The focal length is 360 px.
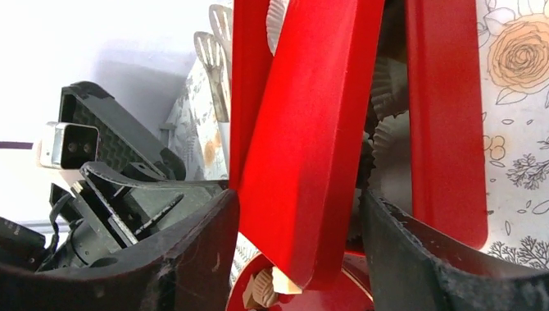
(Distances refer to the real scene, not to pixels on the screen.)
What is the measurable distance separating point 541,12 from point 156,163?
0.458m

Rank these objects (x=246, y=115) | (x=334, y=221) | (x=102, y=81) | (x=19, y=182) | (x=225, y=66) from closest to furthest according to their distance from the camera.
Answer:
(x=334, y=221), (x=246, y=115), (x=225, y=66), (x=102, y=81), (x=19, y=182)

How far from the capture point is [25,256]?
0.313 m

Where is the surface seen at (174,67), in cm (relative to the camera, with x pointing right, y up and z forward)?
(-17.3, 15.4, 63.3)

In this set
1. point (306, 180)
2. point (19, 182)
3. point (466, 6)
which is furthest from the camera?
point (19, 182)

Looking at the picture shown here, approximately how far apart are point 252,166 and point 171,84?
447mm

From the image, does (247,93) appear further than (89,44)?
No

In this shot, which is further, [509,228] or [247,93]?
[247,93]

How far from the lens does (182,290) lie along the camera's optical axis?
8.2 centimetres

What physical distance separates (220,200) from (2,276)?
90mm

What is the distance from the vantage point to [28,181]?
805 mm

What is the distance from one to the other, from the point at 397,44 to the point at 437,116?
86 millimetres

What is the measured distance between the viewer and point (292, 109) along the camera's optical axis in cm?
20.9

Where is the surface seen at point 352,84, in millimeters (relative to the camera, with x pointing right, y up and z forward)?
(33, 30, 146)

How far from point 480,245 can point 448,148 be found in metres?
0.061

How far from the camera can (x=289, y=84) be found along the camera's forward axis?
0.741 feet

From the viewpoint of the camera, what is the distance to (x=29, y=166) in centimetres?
76.3

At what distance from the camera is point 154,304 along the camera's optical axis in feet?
0.222

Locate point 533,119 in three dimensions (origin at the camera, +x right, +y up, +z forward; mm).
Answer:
(134, 19, 173)

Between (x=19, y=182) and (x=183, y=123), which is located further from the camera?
(x=19, y=182)

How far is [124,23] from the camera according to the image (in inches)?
21.01

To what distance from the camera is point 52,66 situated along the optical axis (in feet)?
1.860

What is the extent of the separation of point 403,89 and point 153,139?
0.405 meters
